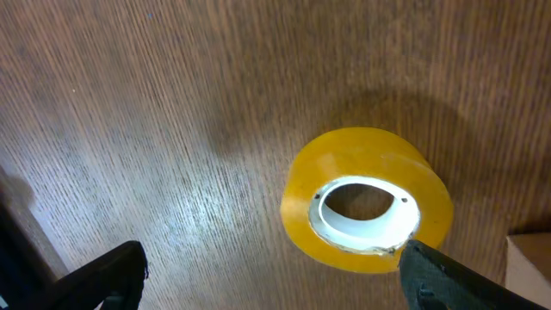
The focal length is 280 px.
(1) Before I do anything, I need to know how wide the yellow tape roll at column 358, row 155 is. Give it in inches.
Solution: Roughly 2.2 in.
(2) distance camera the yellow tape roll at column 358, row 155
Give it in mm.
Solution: About 89 mm.
